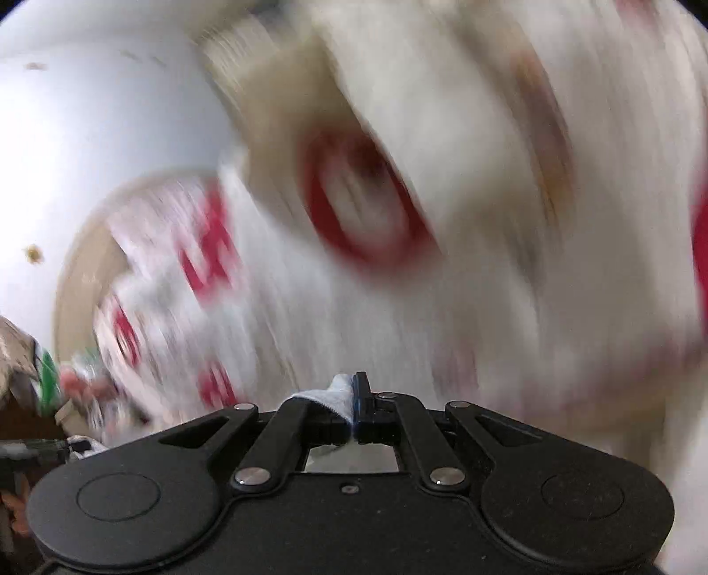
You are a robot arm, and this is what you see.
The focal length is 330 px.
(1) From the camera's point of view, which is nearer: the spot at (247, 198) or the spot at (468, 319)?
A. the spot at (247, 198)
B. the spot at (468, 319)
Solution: B.
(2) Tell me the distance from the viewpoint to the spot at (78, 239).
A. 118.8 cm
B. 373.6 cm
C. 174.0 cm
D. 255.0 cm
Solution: A.
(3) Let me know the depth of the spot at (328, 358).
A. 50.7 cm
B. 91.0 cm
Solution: A.
